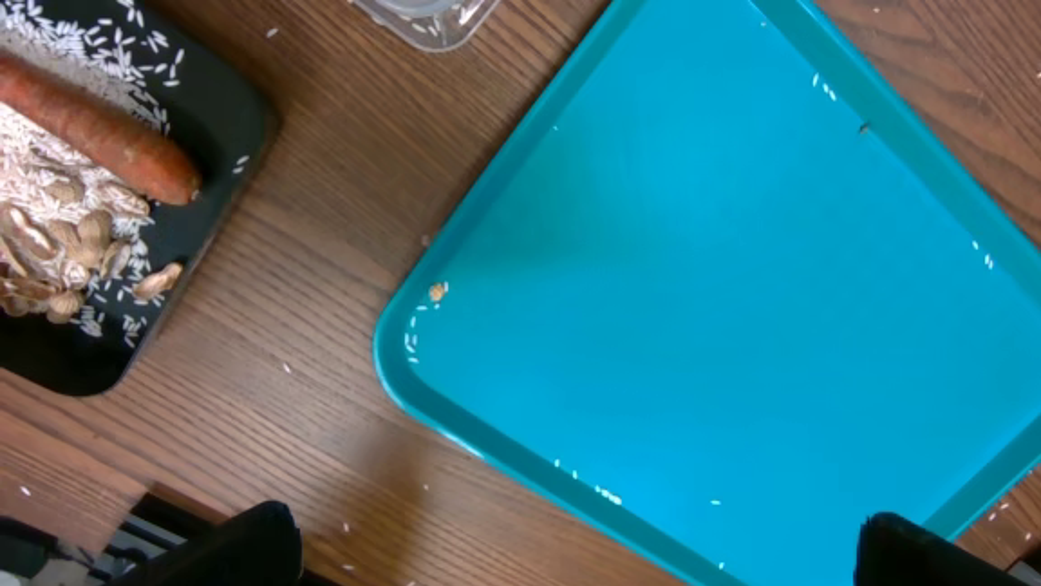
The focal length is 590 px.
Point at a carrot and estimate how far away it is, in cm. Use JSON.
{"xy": [127, 147], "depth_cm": 25.8}
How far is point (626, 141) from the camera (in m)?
0.313
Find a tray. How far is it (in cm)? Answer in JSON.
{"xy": [756, 342], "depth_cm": 36.3}
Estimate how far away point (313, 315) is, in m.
0.326
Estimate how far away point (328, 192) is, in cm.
30.5
